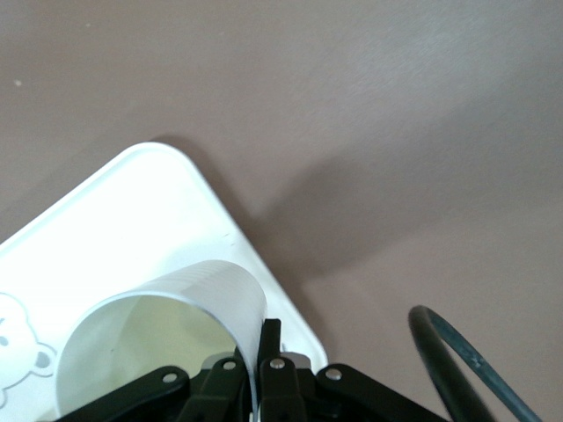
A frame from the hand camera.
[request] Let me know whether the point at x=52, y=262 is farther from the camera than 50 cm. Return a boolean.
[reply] false
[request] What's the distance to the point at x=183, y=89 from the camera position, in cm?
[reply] The camera is 22.6 cm from the point at x=183, y=89.
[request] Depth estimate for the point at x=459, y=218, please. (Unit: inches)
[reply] Maybe 9.1 in.
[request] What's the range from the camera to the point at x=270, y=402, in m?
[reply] Around 0.090 m.
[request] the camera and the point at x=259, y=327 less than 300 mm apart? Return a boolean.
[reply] true
